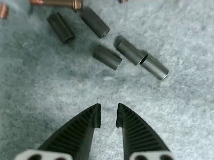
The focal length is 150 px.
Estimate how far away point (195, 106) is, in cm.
20.4
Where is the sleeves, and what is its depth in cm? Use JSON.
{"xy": [107, 57], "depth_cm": 18.7}
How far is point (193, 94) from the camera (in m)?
0.204
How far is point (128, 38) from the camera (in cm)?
19.8
